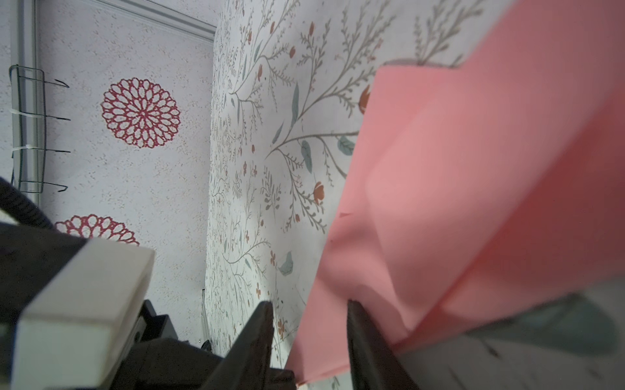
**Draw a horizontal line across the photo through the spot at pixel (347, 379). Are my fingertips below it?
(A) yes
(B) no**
B

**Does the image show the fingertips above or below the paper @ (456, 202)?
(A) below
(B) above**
A

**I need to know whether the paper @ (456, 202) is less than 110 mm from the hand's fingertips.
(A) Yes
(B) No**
A

